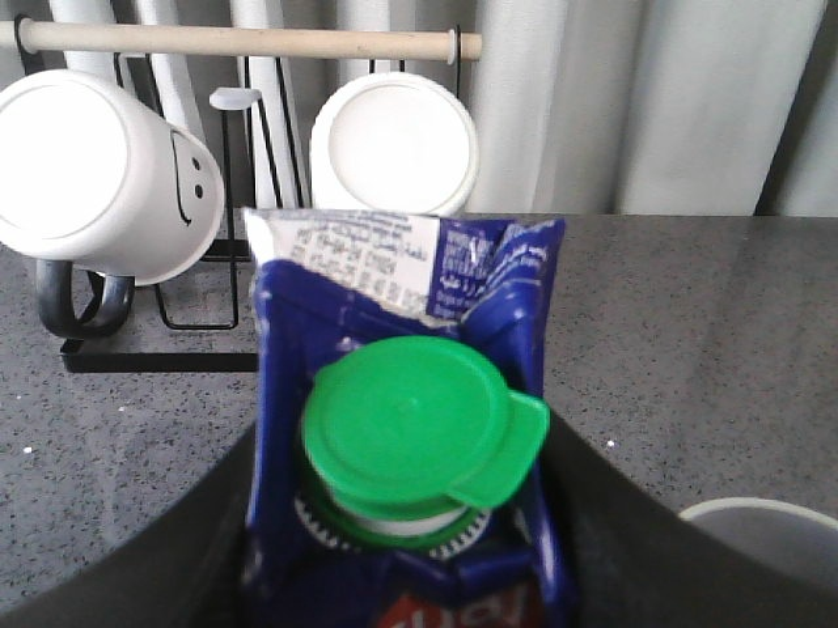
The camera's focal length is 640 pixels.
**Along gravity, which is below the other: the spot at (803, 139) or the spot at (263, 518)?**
The spot at (803, 139).

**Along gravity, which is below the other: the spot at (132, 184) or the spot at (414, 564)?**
The spot at (132, 184).

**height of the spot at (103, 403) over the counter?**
Around 0.0 cm.

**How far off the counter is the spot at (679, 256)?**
Around 0.0 cm.

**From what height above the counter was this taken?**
Around 25.5 cm.

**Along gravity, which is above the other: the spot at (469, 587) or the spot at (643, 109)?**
The spot at (469, 587).

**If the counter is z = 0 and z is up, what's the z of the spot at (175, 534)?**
Around 18.9 cm.

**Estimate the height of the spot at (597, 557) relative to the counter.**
Around 18.5 cm.

